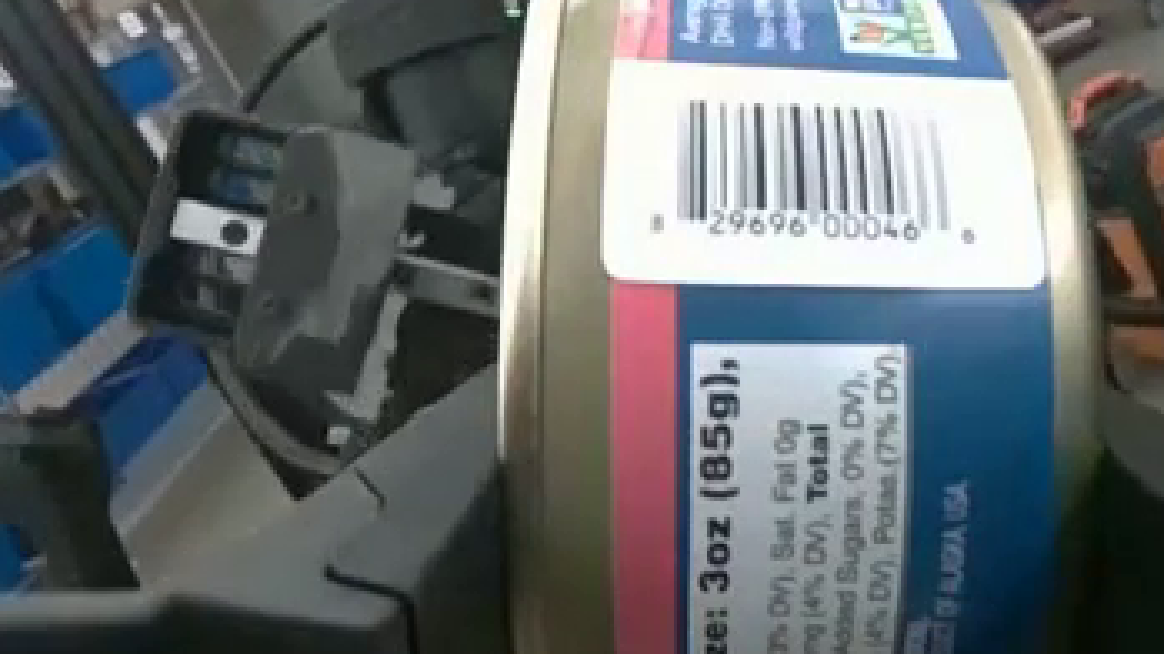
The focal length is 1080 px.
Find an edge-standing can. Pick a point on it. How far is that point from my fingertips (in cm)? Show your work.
Where the fingertips would meet: at (796, 382), depth ≈ 10.9 cm
Edge-standing can: at (802, 305), depth ≈ 8.0 cm
Ahead = object depth − fingertip depth = 8.0 − 10.9 = -2.9 cm
Right of the fingertips ≈ -0.2 cm
Down from the fingertips ≈ -1.1 cm
Distance = √(ahead² + right² + down²) = √((-2.9)² + (-0.2)² + (-1.1)²) = 3.1 cm
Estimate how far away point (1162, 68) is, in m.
3.675
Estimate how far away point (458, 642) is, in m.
0.065
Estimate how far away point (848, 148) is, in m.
0.087
